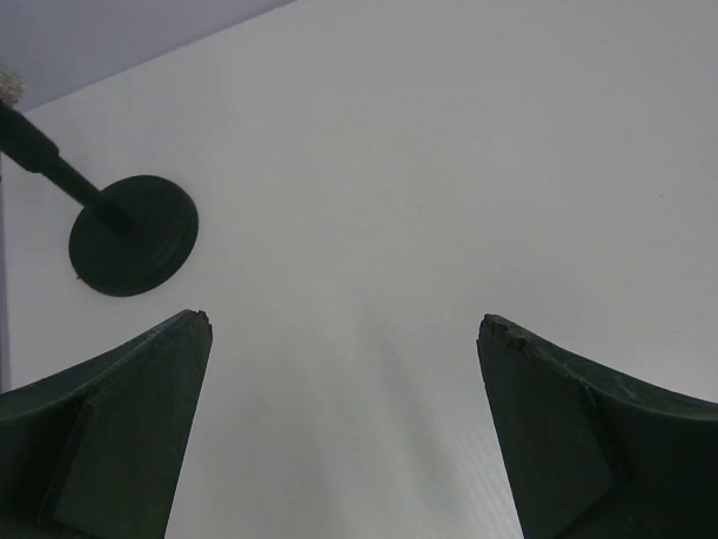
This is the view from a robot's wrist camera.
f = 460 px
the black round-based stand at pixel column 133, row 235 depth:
36.9 centimeters
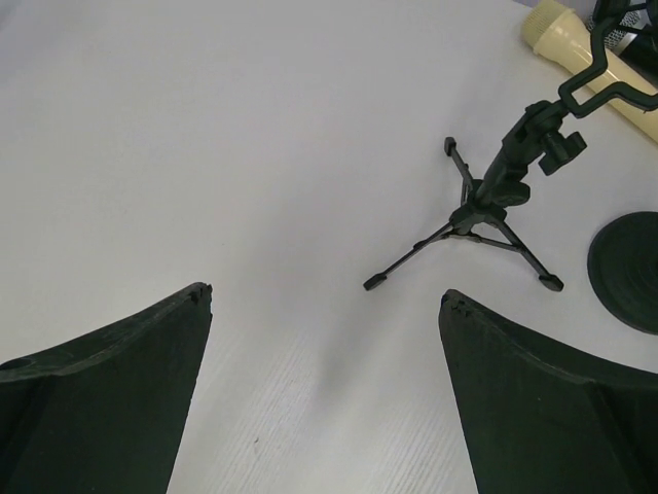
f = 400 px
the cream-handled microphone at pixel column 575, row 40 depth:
40.6 centimeters
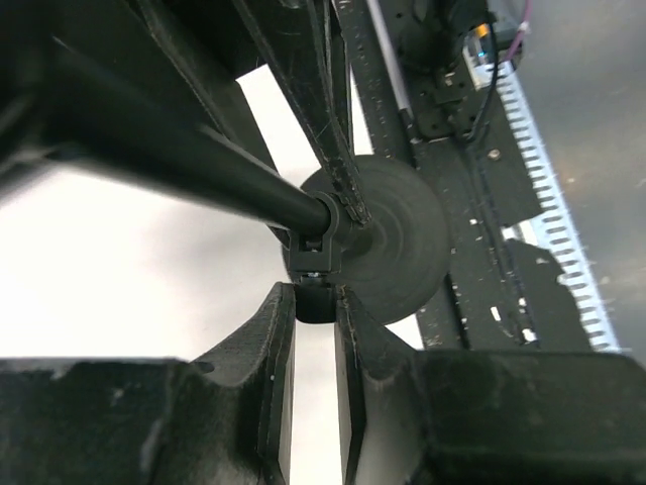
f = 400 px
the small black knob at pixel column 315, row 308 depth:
13.5 centimeters
